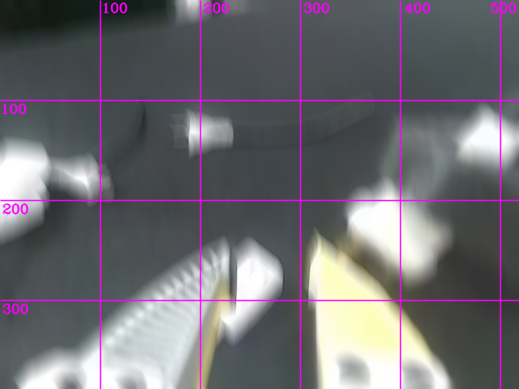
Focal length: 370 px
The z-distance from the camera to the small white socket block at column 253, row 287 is 21.2 centimetres.
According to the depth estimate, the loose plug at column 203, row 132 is 30.6 centimetres from the camera.
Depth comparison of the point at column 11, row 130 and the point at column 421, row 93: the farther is the point at column 421, row 93.
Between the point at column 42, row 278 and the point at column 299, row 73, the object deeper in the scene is the point at column 299, row 73.
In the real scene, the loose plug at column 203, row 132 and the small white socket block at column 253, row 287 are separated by 14.8 centimetres, point to point.
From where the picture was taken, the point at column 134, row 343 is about 8.4 centimetres away.
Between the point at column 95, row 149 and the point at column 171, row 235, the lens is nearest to the point at column 171, row 235.
